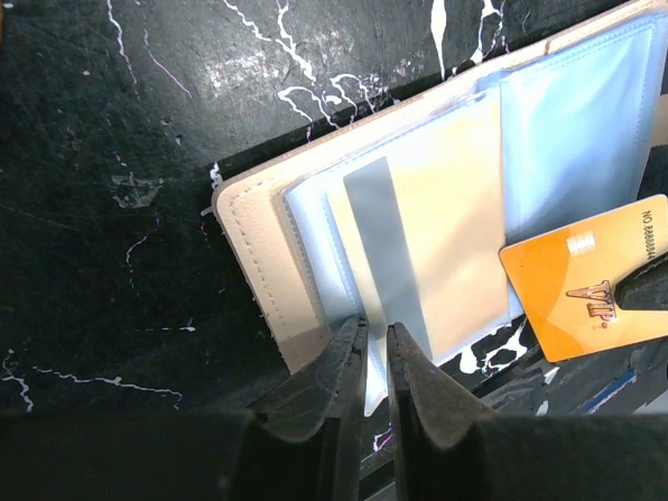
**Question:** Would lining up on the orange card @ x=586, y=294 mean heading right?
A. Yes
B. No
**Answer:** A

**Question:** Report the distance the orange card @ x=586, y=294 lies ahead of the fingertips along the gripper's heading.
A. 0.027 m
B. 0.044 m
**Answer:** A

